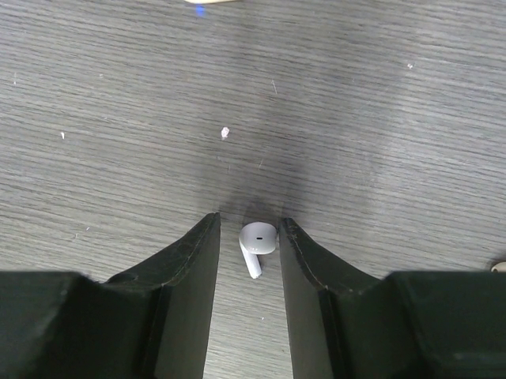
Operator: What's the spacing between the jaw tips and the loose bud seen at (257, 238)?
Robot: 0.8 cm
